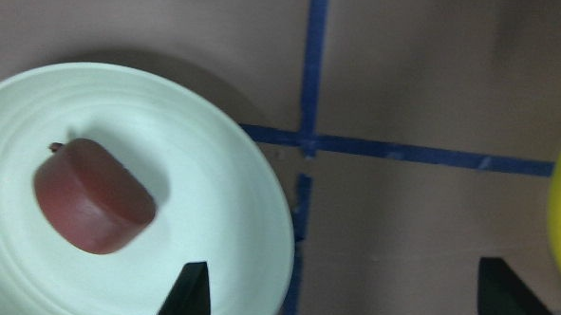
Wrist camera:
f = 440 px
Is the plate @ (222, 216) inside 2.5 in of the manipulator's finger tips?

no

